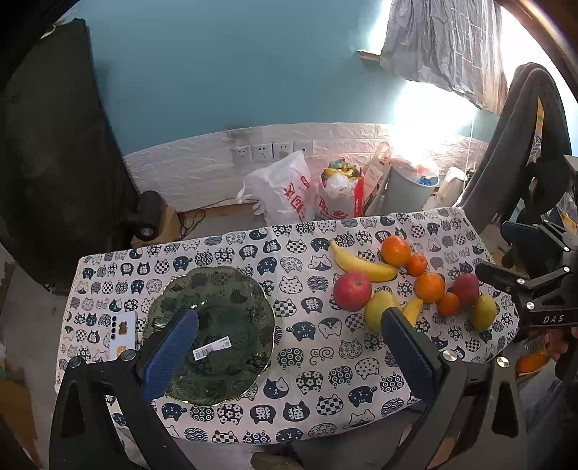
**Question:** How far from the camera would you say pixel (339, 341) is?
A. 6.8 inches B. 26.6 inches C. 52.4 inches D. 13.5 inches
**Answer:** D

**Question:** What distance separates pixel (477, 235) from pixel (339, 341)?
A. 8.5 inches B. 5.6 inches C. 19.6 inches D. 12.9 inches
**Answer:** C

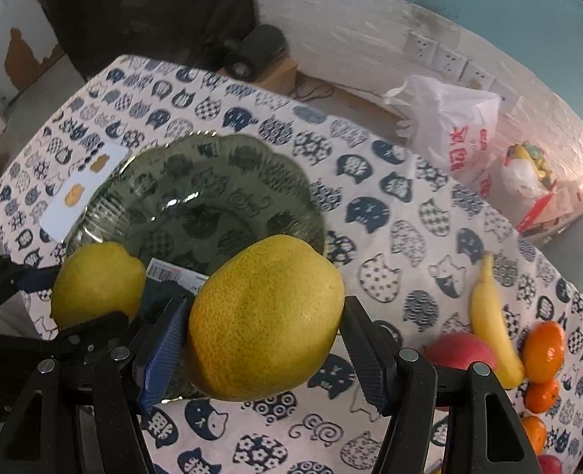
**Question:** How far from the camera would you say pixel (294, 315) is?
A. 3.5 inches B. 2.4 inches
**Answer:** A

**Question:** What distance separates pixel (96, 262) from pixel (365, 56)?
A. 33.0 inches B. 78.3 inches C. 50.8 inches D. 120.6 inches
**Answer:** A

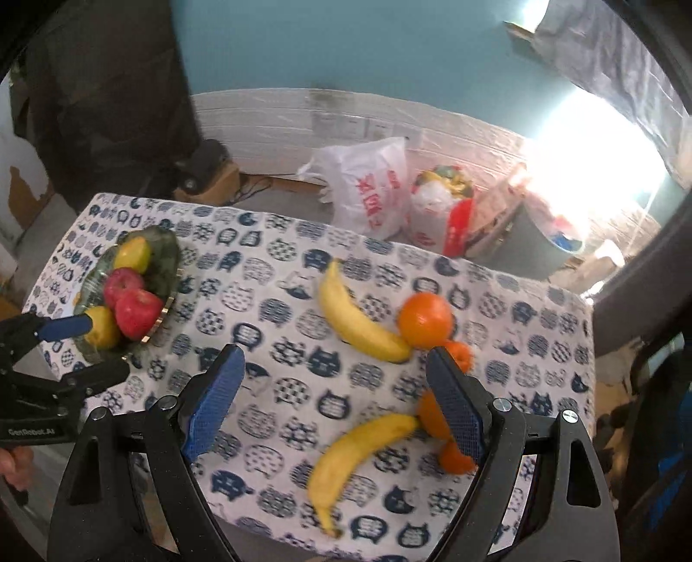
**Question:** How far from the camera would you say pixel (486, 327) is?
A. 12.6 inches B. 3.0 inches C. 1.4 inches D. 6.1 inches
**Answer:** A

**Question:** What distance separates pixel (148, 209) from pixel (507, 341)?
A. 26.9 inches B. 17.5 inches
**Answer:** A

